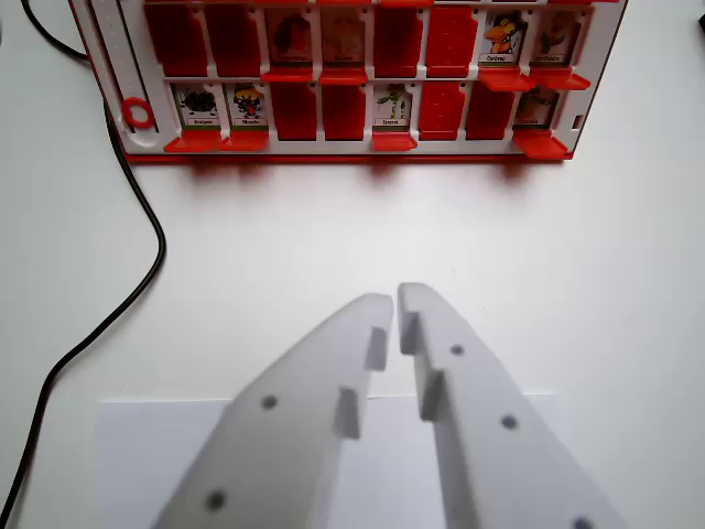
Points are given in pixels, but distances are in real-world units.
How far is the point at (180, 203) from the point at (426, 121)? 17.8 cm
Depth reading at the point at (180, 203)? 26.7 cm
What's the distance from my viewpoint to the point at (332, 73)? 22.5 cm
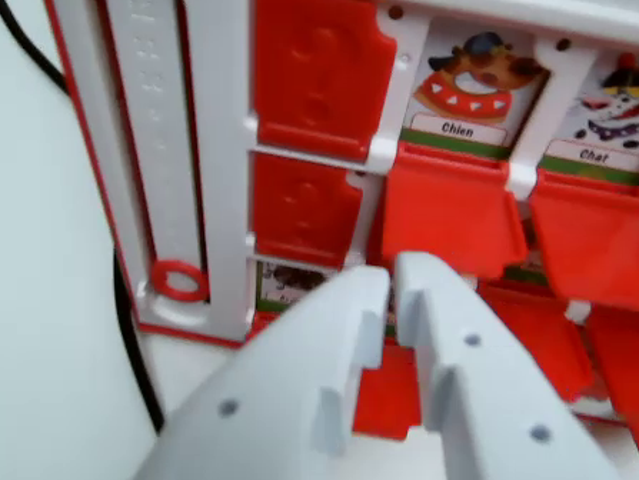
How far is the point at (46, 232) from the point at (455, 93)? 16.2 cm
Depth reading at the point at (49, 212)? 19.3 cm
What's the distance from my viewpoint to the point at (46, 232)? 19.3 cm
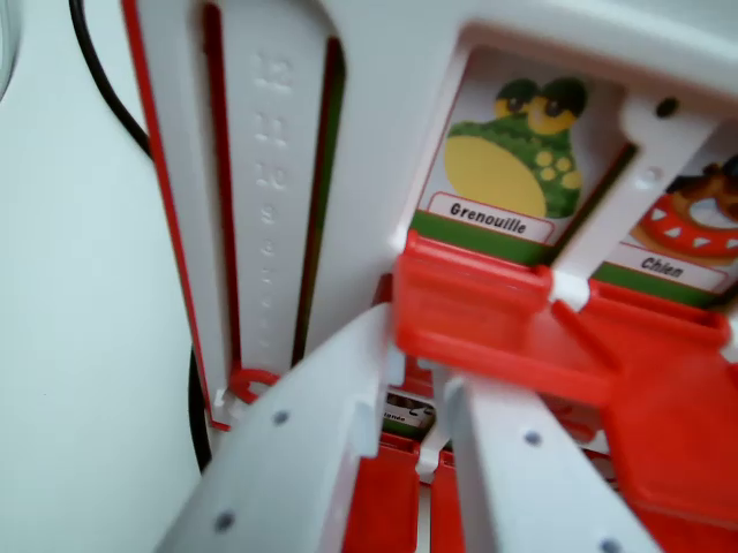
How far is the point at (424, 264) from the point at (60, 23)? 17.7 cm
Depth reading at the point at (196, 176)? 6.4 cm
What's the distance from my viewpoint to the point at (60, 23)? 14.9 cm
